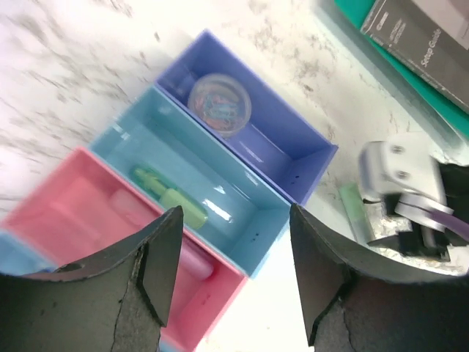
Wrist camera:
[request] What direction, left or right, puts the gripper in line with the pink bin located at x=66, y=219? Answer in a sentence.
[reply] To reach the pink bin located at x=66, y=219, the hand has to go left.
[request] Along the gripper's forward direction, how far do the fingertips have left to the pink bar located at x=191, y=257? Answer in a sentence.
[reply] Depth-wise, along the approach, the pink bar located at x=191, y=257 lies in front of the fingers by 1.3 in.
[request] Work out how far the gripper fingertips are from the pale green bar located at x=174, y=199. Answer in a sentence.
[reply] The pale green bar located at x=174, y=199 lies roughly 5.7 in from the fingertips.
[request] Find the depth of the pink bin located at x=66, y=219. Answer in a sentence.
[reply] From where the picture was taken, the pink bin located at x=66, y=219 is about 10.3 in away.
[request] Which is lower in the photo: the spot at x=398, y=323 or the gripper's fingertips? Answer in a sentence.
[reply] In the photo, the spot at x=398, y=323 appears lower than the gripper's fingertips.
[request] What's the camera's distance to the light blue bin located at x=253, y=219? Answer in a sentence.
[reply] In camera coordinates, the light blue bin located at x=253, y=219 has a depth of 12.5 in.
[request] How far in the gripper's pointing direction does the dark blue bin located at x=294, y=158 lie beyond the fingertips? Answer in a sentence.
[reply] The fingertips would draw even with the dark blue bin located at x=294, y=158 after a forward move of 6.0 in.
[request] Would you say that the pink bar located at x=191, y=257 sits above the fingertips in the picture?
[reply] No.
